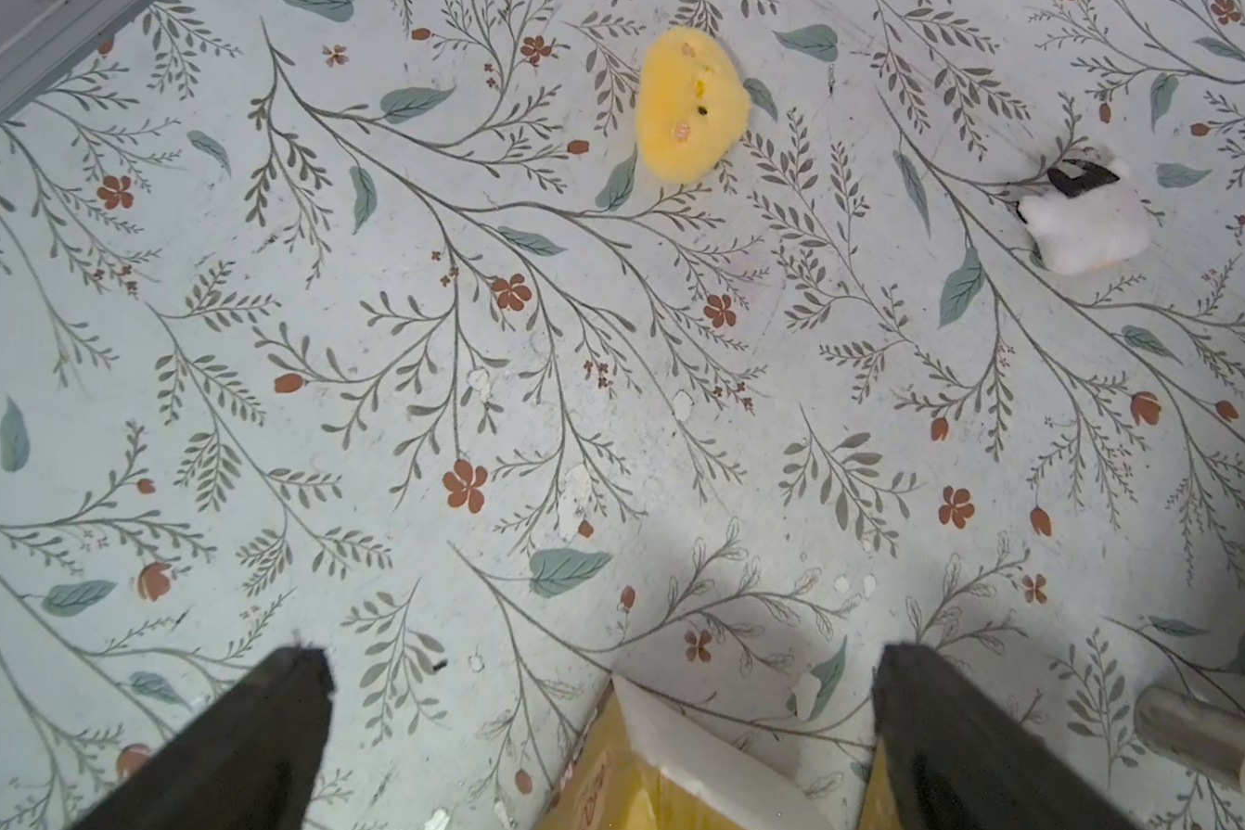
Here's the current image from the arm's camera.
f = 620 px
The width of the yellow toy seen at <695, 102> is 4.8 cm.
